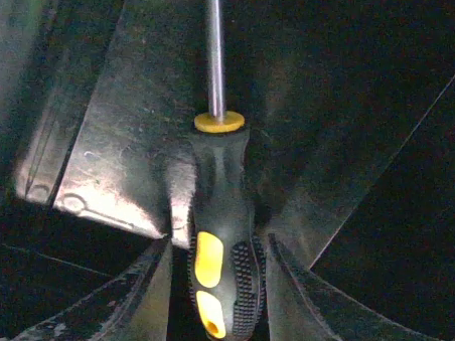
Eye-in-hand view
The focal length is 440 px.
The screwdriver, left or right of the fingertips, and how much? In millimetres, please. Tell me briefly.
3 millimeters to the right, more or less.
